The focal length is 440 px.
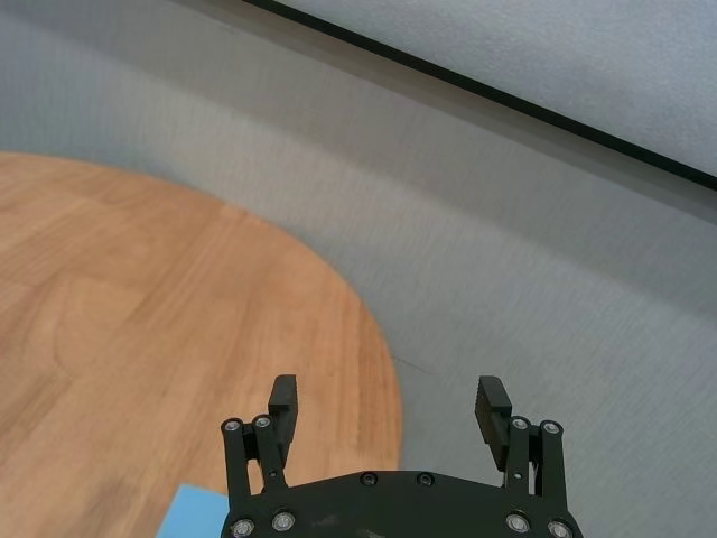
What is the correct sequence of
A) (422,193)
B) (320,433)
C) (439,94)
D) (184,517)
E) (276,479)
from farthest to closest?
(422,193), (439,94), (320,433), (184,517), (276,479)

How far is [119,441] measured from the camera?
0.26 m

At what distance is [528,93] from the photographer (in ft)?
1.44

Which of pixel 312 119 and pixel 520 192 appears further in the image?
pixel 312 119

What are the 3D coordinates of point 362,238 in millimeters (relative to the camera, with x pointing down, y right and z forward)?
(-42, 5, 563)

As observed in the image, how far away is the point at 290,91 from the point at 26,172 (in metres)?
0.31

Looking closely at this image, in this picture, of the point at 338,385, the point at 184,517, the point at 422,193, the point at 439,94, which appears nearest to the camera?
the point at 184,517

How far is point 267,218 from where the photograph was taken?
589 millimetres

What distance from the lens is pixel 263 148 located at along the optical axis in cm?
55.2

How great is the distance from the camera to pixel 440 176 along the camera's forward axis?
1.664 feet

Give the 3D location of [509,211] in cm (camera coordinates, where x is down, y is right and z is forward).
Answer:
(-6.9, 17.1, 50.1)

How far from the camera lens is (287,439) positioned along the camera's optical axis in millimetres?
143

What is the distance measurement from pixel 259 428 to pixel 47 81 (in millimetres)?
676

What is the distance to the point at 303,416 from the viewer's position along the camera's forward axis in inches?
12.78

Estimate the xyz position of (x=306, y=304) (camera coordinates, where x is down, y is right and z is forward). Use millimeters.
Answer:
(33, -53, 450)

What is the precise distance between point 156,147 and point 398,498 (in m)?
0.60

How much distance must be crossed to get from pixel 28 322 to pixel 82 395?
8.2cm

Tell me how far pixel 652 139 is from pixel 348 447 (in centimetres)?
40.3

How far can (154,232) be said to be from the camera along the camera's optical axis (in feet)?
1.55

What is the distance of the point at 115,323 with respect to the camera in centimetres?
34.2

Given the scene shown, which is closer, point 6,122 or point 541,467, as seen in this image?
point 541,467

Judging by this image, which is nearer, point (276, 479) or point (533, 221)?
point (276, 479)

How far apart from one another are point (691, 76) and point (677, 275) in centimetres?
20.3
